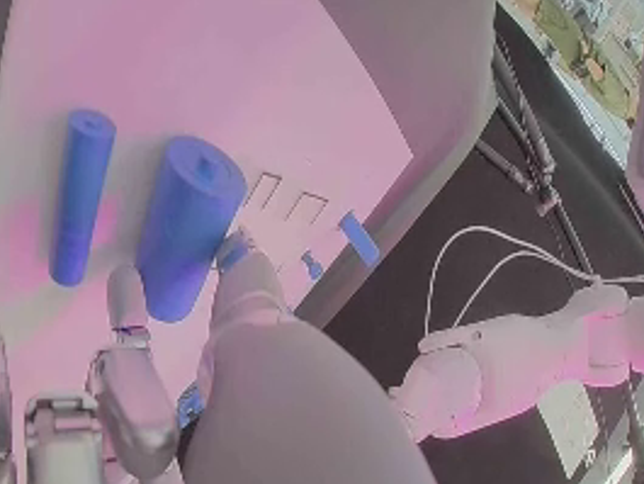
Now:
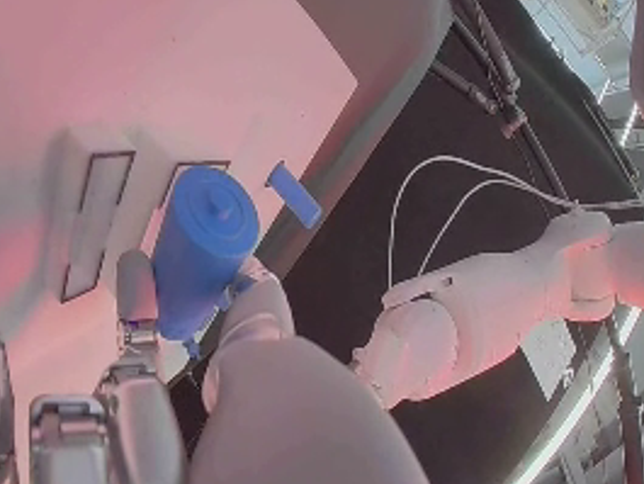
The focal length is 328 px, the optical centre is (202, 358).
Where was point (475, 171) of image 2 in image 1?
[508, 243]
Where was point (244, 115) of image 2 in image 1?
[333, 168]
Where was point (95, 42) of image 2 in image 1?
[274, 102]
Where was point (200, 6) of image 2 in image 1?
[327, 91]
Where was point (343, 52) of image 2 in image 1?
[405, 129]
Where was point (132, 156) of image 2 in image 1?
[278, 179]
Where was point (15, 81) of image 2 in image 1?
[233, 111]
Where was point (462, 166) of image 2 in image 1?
[497, 237]
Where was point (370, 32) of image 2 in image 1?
[426, 114]
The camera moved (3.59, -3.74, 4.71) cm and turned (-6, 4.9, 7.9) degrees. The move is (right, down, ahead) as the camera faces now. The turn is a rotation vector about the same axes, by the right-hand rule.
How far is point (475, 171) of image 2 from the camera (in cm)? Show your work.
In image 1: (508, 243)
Lens distortion: too large to triangulate
Estimated depth ≈ 49.4 cm
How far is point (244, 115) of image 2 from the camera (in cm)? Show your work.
In image 1: (333, 168)
Lens distortion: too large to triangulate
Estimated depth ≈ 14.8 cm
